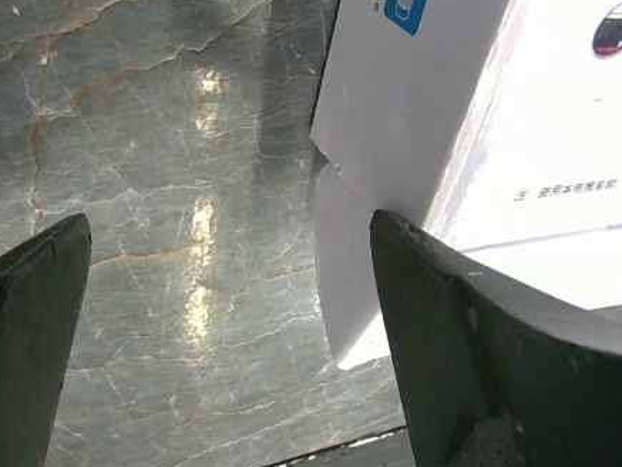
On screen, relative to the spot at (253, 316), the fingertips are higher.
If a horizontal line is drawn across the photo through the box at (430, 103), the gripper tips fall below it.
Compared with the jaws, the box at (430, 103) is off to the right.
